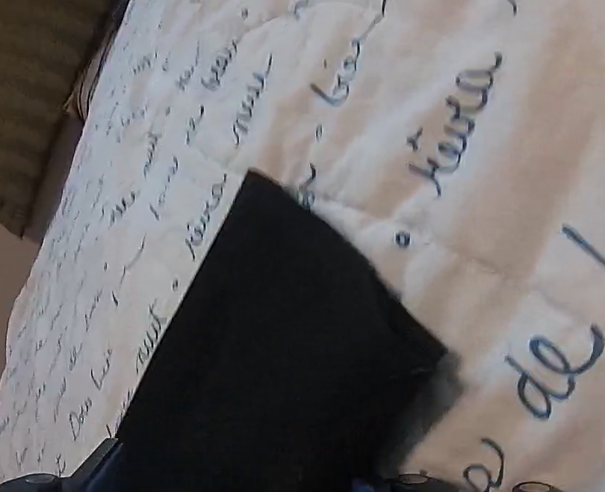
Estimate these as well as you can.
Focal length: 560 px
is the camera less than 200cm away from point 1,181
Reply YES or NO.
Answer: YES.
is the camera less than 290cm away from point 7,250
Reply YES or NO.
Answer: YES.
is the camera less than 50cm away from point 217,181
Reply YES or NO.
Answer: YES.
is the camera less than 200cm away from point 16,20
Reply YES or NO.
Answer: YES.
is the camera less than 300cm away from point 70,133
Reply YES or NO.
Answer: YES.
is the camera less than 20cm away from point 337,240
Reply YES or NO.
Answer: YES.
